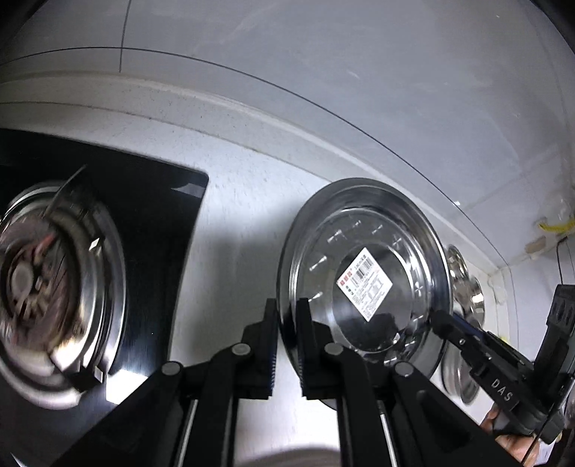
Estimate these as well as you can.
Is point 268,111 nearer to the point the photo was taken from than point 304,49?

nope

Can you tell how far point 374,198 is from the camera, in mm? Just the number.

161

Check whether the distance from the camera to point 257,209 is below 500 mm.

yep

Checking: how far is point 247,94 from my camera right now, in mm? Just the number.

207

From where this photo was taken, how far away is point 239,329, in mm? Just the number.

176

What's the z-distance of point 439,100 from the camera, in mm? Just the number.

174

